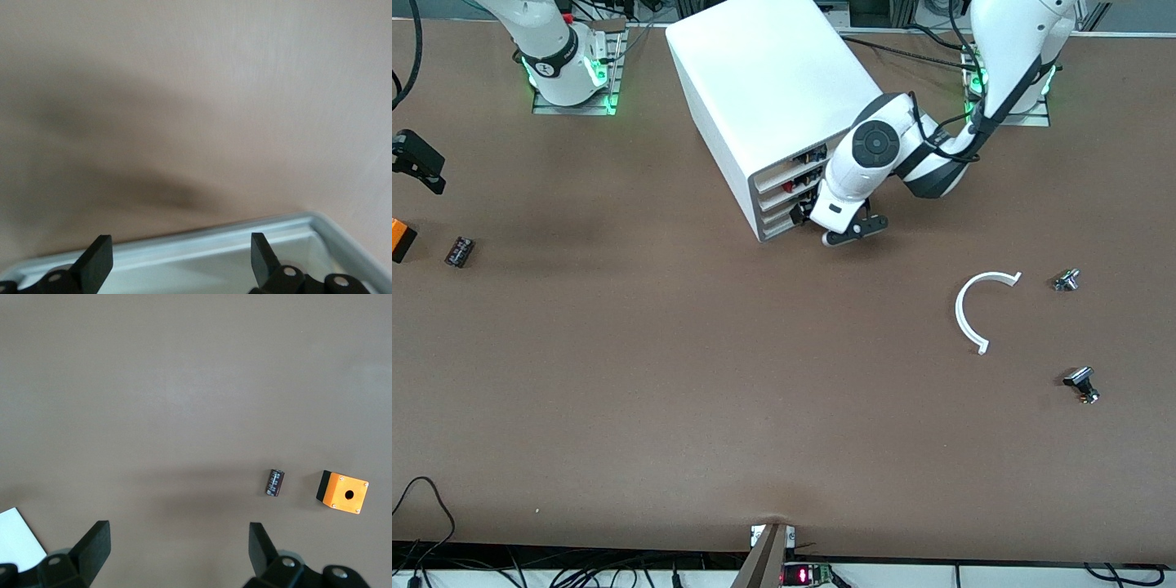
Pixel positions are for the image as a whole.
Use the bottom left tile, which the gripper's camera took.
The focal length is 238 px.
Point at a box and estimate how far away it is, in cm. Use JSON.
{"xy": [343, 491], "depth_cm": 53.5}
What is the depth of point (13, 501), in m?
0.580
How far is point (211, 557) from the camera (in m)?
0.604
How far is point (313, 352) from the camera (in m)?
0.566
